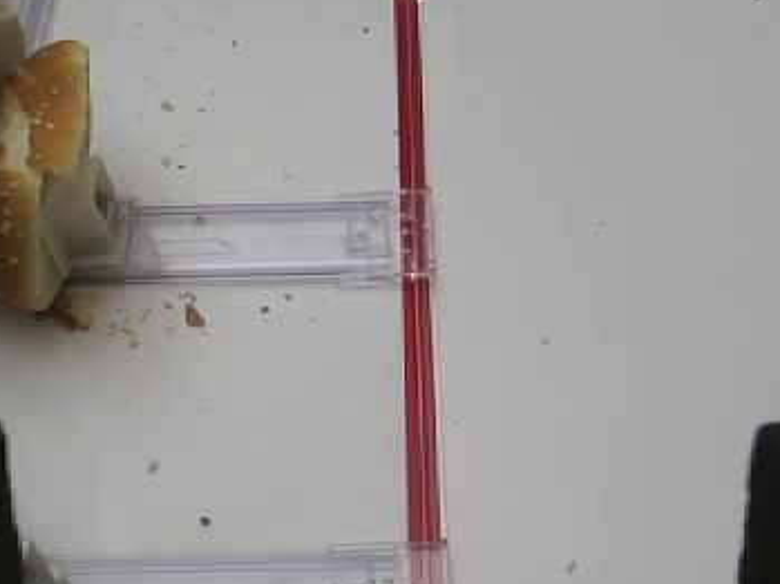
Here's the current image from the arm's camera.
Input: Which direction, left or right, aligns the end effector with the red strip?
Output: right
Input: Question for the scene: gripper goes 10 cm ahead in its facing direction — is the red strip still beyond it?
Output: yes
